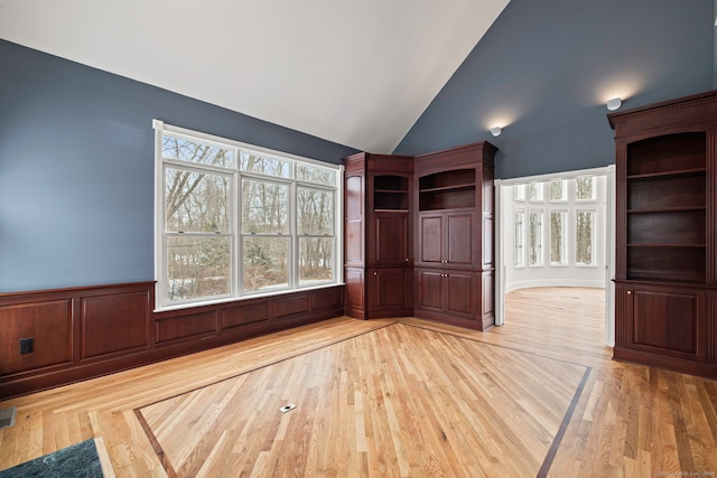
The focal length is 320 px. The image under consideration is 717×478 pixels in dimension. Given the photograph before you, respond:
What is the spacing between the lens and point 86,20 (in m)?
2.77

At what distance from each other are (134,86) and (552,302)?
24.6 ft

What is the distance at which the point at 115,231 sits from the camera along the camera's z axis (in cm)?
317

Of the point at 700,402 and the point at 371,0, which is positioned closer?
the point at 700,402

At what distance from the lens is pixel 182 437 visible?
6.88 feet

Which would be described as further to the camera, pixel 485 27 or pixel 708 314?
pixel 485 27

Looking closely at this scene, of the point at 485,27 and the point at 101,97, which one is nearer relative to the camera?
the point at 101,97

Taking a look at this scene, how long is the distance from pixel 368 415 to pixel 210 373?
1.68m

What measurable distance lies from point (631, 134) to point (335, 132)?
370 centimetres

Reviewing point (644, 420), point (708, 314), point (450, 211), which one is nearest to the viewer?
point (644, 420)

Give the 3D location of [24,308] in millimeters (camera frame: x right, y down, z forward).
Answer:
(-2816, 585, 2721)

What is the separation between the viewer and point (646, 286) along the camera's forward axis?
3.26 metres

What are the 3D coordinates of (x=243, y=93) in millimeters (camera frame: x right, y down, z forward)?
(-1391, -1765, 3914)

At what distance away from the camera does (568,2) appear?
416 centimetres

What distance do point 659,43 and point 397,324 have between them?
4.59m

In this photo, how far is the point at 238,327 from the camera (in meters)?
4.08

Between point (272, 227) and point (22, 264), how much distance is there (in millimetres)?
2475

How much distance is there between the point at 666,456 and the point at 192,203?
4500 millimetres

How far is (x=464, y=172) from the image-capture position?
506 centimetres

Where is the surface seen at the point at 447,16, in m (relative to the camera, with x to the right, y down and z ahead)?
(1.20, -3.01, 4.36)

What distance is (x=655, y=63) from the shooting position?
3.59 metres

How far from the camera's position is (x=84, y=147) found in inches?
118

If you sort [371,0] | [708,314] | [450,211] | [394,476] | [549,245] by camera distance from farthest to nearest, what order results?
1. [549,245]
2. [450,211]
3. [371,0]
4. [708,314]
5. [394,476]
